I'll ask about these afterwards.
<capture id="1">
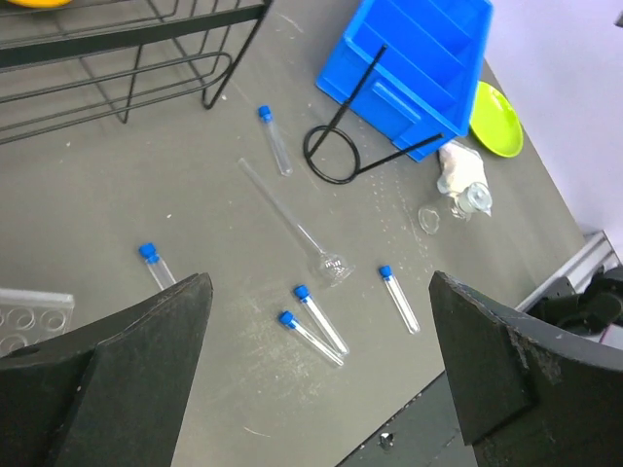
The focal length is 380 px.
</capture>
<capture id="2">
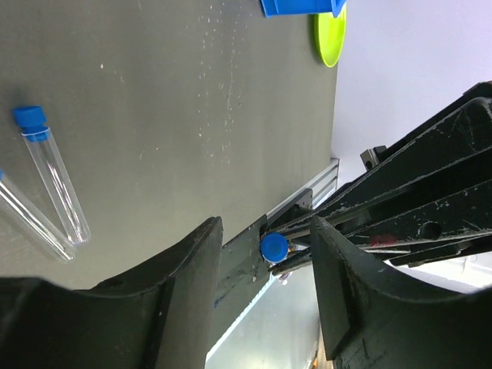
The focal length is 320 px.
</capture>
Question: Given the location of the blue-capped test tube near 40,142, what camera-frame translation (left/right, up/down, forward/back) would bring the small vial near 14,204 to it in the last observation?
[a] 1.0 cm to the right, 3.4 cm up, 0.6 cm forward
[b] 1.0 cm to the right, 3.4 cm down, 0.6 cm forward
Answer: a

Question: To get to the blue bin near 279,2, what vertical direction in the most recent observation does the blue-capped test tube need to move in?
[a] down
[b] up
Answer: b

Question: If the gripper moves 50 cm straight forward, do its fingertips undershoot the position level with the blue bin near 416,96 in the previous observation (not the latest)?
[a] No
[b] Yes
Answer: a

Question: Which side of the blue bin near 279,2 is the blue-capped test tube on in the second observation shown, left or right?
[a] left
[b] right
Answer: a

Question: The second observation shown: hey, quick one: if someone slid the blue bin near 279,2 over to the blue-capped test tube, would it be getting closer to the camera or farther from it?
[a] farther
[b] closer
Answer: b

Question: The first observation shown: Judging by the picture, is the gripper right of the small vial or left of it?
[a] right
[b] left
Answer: b

